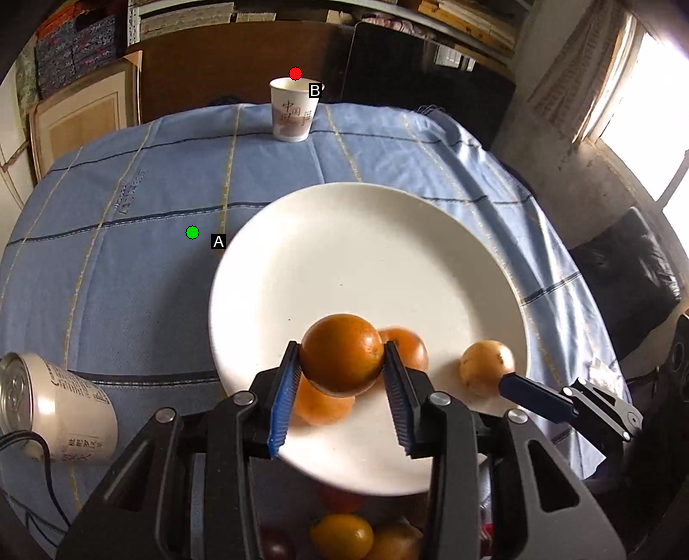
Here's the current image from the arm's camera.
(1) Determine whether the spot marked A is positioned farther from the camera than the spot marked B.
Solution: no
